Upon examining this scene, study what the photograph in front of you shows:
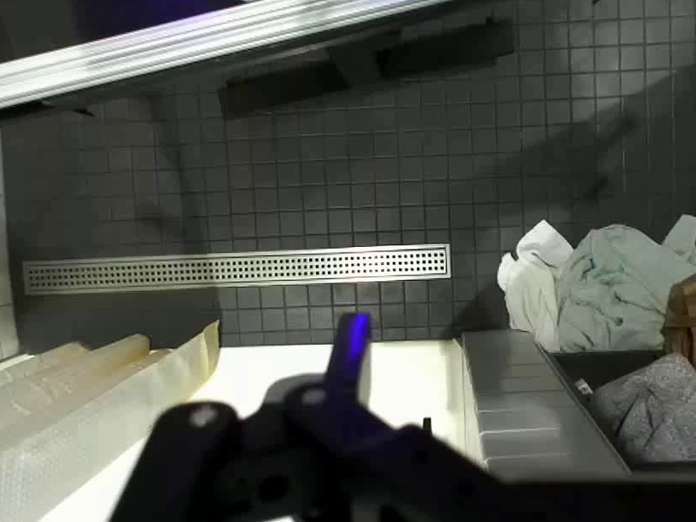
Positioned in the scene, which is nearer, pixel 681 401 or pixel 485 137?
pixel 681 401

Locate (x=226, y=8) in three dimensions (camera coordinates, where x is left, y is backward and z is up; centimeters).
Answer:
(9.5, -51.3, 20.0)

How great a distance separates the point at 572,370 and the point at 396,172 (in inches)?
21.60

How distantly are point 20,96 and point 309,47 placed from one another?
230 mm

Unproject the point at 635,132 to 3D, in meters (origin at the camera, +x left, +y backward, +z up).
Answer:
(-0.600, -1.245, 0.269)

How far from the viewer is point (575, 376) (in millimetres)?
1137

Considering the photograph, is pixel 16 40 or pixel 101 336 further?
pixel 101 336

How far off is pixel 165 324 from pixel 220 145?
41.5 cm

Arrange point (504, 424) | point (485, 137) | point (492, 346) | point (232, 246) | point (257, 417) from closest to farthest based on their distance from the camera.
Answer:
point (257, 417) < point (504, 424) < point (492, 346) < point (485, 137) < point (232, 246)

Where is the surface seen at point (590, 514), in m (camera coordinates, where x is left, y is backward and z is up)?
(-0.034, -0.084, -0.036)

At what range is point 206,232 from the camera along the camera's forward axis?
4.654 ft

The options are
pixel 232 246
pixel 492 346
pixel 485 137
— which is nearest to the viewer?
pixel 492 346

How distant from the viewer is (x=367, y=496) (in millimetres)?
92

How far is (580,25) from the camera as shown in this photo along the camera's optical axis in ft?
4.108

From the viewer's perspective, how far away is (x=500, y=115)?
1290 millimetres

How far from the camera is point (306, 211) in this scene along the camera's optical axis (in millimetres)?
1377

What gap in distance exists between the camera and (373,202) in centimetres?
135.0

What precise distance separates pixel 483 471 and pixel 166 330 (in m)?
1.426

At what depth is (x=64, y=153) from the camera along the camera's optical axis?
1.465 metres

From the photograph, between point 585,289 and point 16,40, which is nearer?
point 16,40

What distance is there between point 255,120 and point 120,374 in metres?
0.608

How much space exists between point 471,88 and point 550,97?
16.6 centimetres

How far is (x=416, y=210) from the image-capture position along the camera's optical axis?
1335 mm
